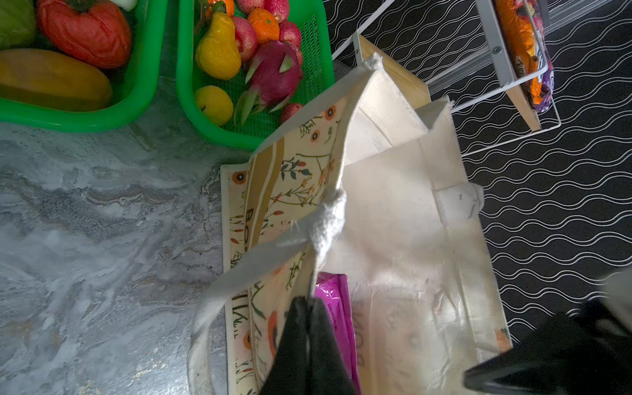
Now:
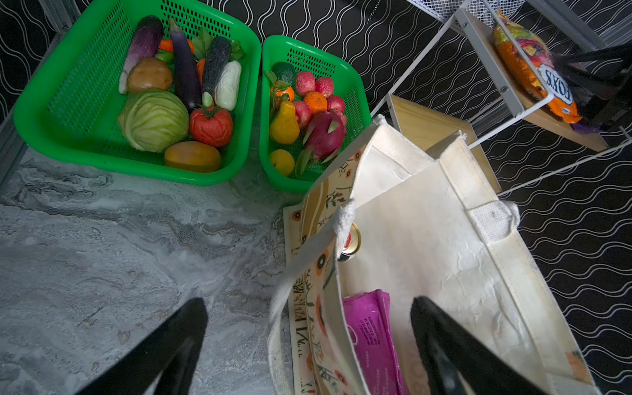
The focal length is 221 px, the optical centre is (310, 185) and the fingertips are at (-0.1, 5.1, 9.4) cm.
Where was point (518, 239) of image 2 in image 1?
[477, 224]
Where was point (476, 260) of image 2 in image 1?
[432, 241]
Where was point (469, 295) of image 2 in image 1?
[417, 274]
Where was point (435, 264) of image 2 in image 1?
[390, 242]
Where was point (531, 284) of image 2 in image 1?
[478, 267]
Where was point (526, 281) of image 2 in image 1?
[475, 265]
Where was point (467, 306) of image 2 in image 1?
[412, 284]
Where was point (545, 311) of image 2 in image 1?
[485, 292]
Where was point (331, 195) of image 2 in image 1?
[288, 162]
